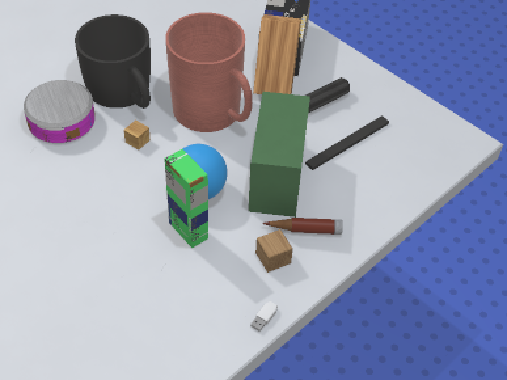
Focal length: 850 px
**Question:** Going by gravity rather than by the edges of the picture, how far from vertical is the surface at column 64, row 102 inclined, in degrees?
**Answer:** 90°

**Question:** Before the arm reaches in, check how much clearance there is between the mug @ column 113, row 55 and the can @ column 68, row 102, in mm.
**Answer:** 6 millimeters

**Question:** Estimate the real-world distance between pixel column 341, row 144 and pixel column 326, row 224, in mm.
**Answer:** 139 millimeters

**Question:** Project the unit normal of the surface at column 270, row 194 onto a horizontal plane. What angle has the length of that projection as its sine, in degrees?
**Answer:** 90°

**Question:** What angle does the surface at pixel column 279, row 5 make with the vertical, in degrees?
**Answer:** 90°

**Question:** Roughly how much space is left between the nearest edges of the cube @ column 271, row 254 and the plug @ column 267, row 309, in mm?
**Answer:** 41 millimeters

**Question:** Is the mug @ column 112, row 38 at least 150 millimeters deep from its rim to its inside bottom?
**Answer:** no

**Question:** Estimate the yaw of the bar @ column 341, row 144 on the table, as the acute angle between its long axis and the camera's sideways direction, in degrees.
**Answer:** 39°

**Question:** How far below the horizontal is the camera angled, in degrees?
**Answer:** 49°

